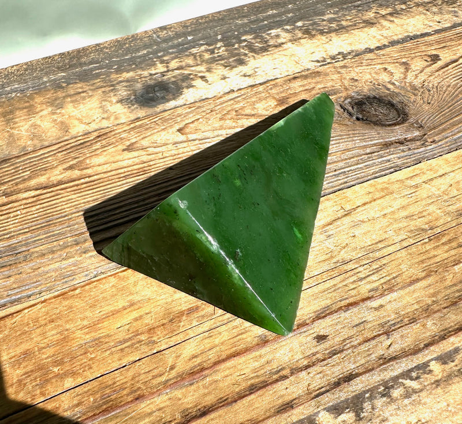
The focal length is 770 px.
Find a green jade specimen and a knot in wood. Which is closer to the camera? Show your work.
Green jade specimen: pixel (241, 223), depth ≈ 20.5 cm
Knot in wood: pixel (375, 109), depth ≈ 25.6 cm
Comparison: 20.5 < 25.6
Closer: green jade specimen
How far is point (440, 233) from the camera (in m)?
0.214
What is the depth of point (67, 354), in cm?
19.4
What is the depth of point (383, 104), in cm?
25.9
